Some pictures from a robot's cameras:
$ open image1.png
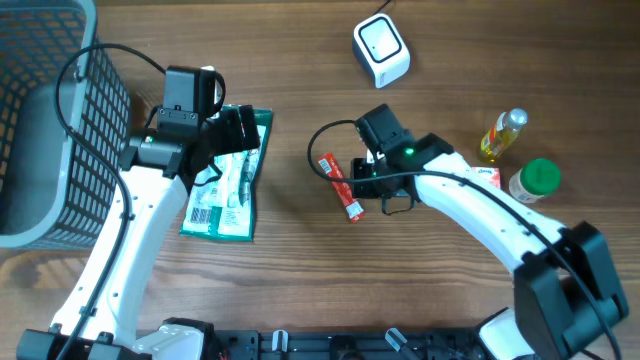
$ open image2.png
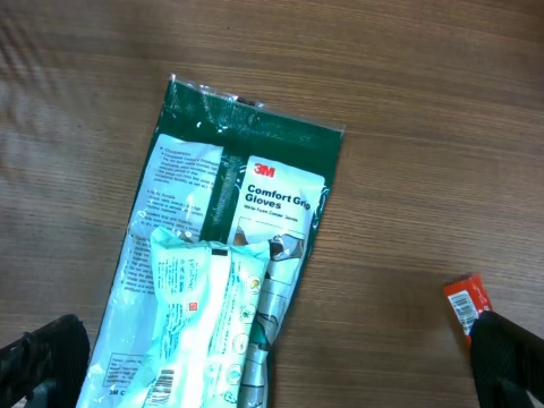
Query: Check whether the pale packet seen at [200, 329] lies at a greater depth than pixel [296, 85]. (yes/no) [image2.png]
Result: no
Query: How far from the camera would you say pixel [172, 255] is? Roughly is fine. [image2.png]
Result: 9 inches
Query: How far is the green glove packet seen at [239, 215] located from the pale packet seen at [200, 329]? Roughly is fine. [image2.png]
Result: 3 inches
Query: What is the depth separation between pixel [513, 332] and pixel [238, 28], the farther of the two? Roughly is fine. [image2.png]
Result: 9 inches
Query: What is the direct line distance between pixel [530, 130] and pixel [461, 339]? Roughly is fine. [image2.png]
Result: 8 inches
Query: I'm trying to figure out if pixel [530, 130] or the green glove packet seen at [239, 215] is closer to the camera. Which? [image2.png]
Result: the green glove packet seen at [239, 215]
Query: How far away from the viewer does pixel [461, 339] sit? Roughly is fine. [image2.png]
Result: 11 inches
